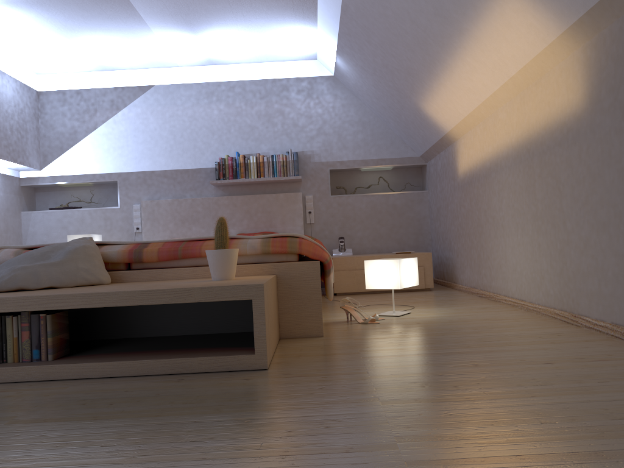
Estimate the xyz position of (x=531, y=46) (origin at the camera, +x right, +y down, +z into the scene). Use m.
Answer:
(1.07, -0.91, 2.63)

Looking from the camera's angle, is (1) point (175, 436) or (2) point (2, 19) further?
(2) point (2, 19)

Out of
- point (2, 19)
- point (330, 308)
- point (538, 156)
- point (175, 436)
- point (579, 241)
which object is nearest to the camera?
point (175, 436)

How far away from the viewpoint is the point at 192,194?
5619mm

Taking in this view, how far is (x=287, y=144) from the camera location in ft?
18.5

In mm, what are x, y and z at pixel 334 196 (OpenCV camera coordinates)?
(237, -389, 5607)

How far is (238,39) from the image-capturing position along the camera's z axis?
5.01 m

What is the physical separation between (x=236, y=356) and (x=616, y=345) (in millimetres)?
1410

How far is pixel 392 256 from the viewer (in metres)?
4.65

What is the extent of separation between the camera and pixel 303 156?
5622mm

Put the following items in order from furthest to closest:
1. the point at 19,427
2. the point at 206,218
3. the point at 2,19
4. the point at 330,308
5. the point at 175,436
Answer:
the point at 206,218, the point at 2,19, the point at 330,308, the point at 19,427, the point at 175,436

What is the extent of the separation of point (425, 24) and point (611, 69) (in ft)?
4.53

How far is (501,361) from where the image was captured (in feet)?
6.08

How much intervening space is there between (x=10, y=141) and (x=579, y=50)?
4835 millimetres

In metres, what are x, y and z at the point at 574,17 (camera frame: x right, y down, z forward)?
(1.09, -0.90, 2.24)

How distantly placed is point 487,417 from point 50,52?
17.1 feet

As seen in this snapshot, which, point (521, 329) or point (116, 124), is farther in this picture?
point (116, 124)

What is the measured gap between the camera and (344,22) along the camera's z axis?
13.9 ft

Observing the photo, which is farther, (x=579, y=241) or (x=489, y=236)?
(x=489, y=236)

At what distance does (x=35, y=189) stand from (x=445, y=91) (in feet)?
14.9

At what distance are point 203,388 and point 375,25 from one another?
3.00m

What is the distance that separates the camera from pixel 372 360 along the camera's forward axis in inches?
78.1

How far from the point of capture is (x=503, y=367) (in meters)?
1.76
